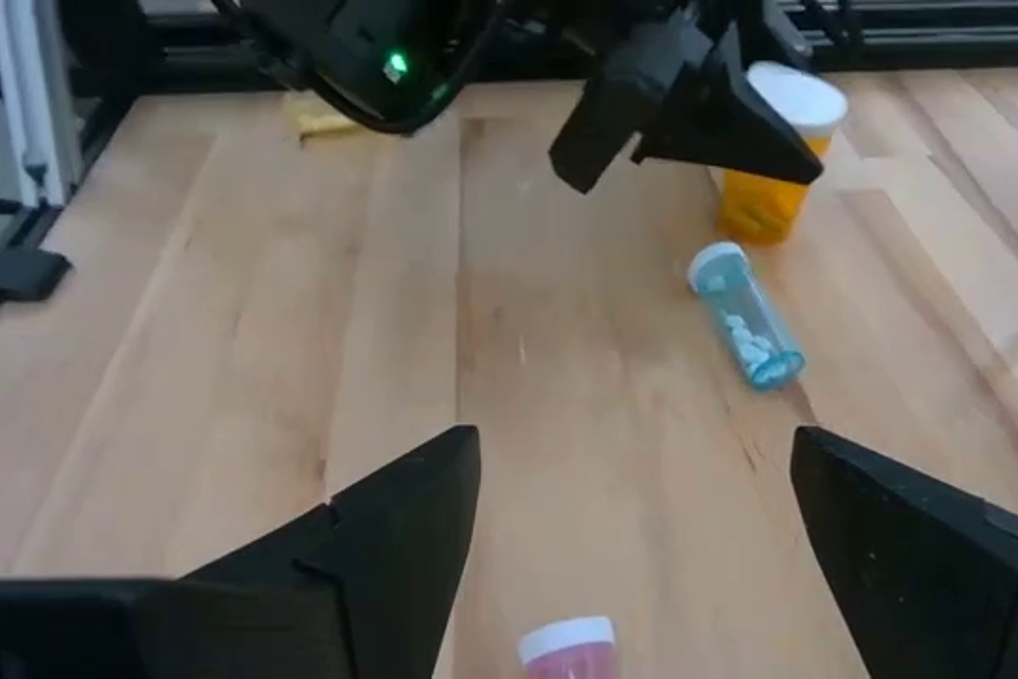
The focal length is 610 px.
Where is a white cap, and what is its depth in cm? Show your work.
Pixel: (562, 634)
Edges: (519, 648), (611, 627)
Size in the image = √((611 − 519)² + (648 − 627)²) = 94 px
Real size ≈ 2.5 cm
Depth = focal length × real size ÷ size in the image = 610 × 2.5 ÷ 94 = 16.2 cm
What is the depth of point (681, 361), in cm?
25.4
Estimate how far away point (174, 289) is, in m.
0.272
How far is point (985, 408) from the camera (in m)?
0.243
